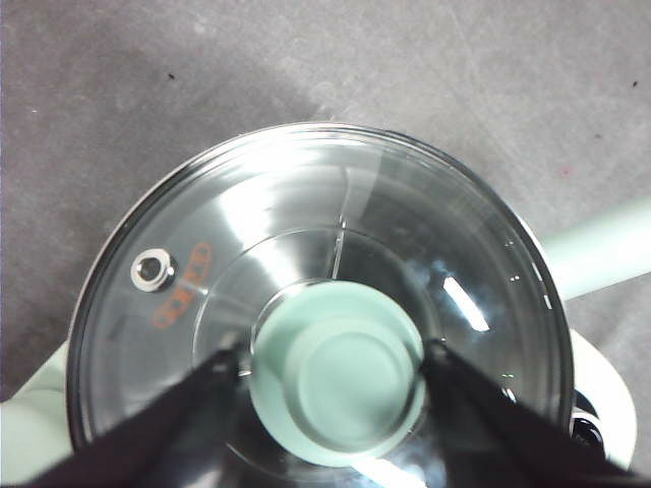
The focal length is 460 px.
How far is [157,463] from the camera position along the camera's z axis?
0.08m

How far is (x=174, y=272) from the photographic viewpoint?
0.494 feet

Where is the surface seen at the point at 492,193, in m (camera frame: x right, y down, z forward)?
(0.054, -0.017, 0.157)

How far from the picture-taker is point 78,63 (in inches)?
11.68

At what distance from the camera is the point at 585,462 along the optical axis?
69mm

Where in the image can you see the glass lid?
[306, 225]

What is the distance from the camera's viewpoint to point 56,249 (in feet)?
0.92

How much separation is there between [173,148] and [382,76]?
14.7 cm

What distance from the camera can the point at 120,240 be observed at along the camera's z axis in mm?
144

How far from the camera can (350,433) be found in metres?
0.10

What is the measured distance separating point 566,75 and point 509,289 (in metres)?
0.25

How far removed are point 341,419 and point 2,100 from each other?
0.31m

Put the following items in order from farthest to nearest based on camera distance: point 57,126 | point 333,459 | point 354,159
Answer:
point 57,126 > point 354,159 > point 333,459

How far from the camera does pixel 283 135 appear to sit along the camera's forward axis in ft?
0.49

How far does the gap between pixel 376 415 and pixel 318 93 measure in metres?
0.25

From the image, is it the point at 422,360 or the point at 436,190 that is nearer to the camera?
the point at 422,360

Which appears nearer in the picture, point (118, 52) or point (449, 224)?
point (449, 224)

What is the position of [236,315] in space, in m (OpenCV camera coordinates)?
(-0.033, 0.024, 0.158)
